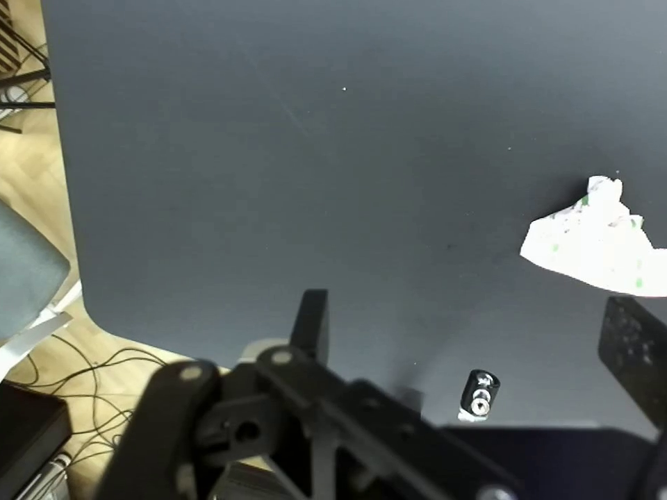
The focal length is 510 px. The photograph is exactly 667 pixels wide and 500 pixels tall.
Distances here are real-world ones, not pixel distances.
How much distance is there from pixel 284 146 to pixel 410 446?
590 mm

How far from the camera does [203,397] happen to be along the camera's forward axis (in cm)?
10.3

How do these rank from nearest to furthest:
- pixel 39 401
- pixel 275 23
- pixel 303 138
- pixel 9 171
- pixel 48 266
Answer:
pixel 275 23 → pixel 303 138 → pixel 48 266 → pixel 9 171 → pixel 39 401

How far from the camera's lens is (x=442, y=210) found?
0.628 meters

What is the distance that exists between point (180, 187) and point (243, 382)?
640mm

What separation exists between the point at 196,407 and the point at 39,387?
2737 millimetres

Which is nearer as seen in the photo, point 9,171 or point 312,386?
point 312,386

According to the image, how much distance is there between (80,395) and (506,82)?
2.417 meters

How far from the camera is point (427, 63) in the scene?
55.0cm

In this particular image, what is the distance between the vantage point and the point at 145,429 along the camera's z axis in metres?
0.093

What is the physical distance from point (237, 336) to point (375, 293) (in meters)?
0.251

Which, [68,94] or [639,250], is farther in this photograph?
[68,94]

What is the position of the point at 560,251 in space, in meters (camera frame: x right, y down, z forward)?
(0.273, 0.001, 0.595)

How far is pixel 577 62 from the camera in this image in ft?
1.669

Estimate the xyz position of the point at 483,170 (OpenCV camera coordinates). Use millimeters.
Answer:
(177, -94, 589)

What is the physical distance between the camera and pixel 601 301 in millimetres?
631

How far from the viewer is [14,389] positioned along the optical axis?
97.05 inches

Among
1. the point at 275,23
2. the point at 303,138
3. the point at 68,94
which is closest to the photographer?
the point at 275,23

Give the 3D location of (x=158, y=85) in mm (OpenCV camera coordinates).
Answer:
(-215, -204, 649)

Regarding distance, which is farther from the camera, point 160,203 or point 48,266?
point 48,266

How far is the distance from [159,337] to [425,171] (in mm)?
540

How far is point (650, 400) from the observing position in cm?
12.8

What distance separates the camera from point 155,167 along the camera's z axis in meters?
0.711
